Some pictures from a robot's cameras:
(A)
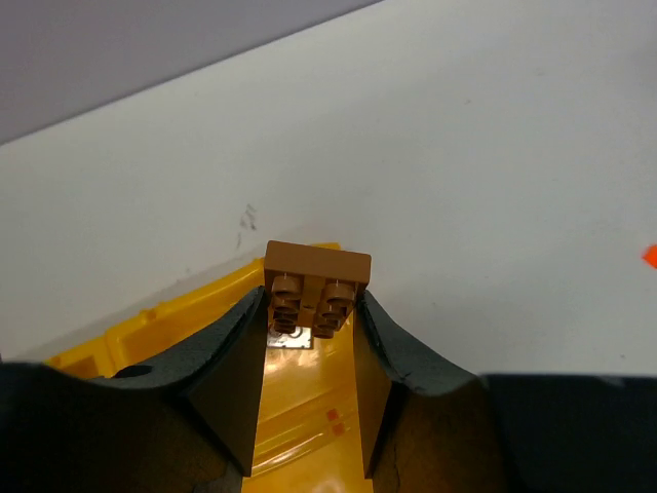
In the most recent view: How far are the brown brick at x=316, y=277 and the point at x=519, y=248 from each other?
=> Roughly 30.2 centimetres
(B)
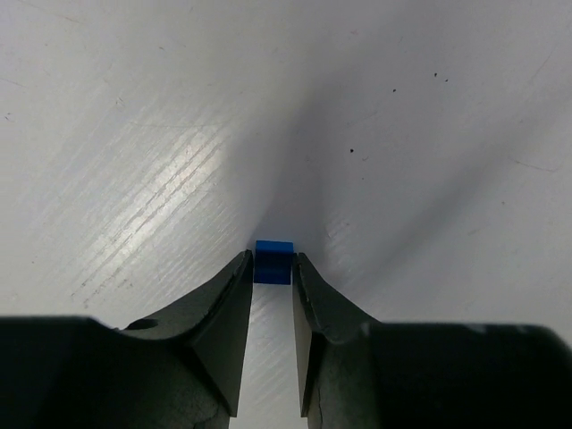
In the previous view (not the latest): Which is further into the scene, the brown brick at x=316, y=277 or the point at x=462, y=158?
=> The point at x=462, y=158
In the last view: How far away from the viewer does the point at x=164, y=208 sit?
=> Roughly 14.3 centimetres
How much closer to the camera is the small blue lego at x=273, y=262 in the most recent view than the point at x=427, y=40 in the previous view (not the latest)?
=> 26.9 centimetres
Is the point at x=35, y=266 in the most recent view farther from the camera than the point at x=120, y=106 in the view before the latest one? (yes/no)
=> No
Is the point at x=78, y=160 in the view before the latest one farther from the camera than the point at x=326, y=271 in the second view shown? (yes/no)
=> Yes
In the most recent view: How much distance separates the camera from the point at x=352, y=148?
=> Roughly 13.7 centimetres
